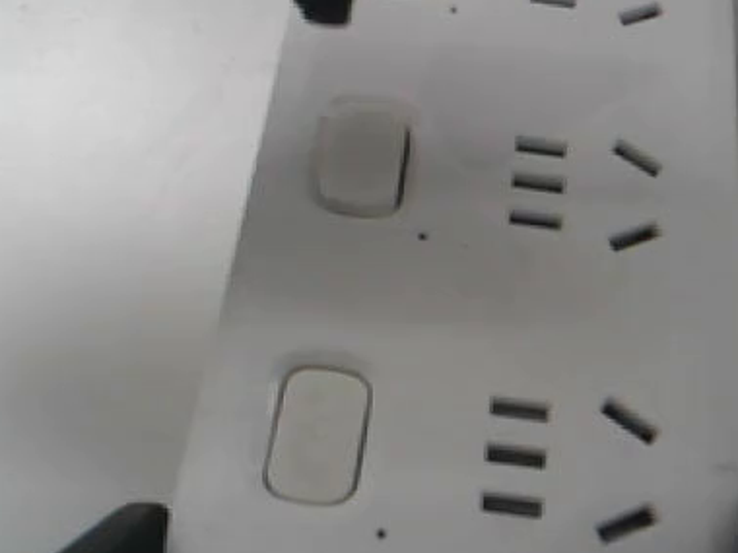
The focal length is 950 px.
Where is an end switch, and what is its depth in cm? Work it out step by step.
Position in the image: (317, 435)
Endpoints: (306, 502), (330, 368)
Size in the image = √((330 - 306)² + (502 - 368)²) = 136 px
True size ≈ 1.7 cm
Distance from the camera = focal length · true size / size in the image = 950 · 1.7 / 136 = 11.9 cm
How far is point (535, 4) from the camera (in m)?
0.15
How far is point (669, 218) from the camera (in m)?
0.14
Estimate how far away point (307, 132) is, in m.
0.14
